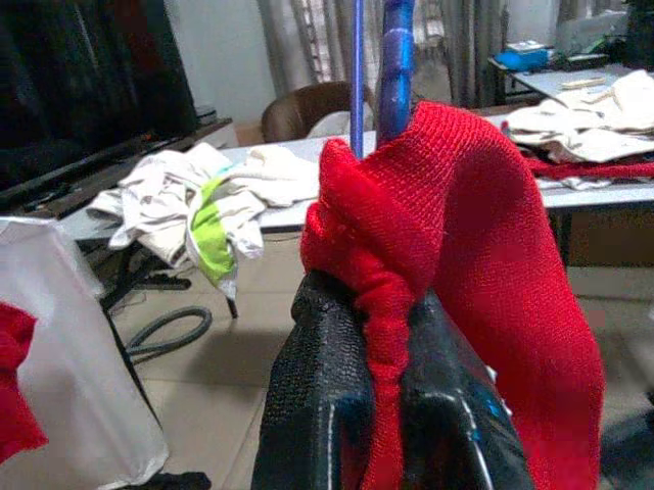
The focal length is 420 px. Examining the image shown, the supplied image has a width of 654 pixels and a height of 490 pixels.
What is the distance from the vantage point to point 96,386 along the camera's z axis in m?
0.936

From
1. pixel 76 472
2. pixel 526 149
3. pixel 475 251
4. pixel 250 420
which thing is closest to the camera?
pixel 475 251

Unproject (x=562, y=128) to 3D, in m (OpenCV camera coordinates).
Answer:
(0.433, -0.227, 0.776)

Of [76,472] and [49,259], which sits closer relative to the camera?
[49,259]

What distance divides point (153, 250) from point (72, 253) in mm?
175

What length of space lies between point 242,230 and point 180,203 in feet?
0.612

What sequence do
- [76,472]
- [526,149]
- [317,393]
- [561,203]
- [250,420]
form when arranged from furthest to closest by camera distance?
[250,420]
[76,472]
[526,149]
[561,203]
[317,393]

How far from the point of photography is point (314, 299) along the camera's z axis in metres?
0.069

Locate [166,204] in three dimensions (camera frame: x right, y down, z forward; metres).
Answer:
(-0.351, -0.090, 0.857)

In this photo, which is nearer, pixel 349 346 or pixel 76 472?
pixel 349 346

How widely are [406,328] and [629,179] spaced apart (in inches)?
31.34

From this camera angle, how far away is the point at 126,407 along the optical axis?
1.000 metres

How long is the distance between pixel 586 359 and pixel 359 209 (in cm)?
8.6

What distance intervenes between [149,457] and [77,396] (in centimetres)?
29.8

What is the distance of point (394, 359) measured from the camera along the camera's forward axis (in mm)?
62

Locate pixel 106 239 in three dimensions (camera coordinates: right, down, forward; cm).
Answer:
(-48.7, -1.8, 87.5)

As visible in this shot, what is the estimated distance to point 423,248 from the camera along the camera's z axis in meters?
0.065

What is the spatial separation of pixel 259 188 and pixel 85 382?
1.931ft

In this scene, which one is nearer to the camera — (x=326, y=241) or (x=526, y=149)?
(x=326, y=241)

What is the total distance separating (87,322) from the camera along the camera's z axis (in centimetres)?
88.3

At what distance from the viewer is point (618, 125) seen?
750 mm

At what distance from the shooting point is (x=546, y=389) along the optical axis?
4.34 inches

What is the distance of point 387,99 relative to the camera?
2.85 inches
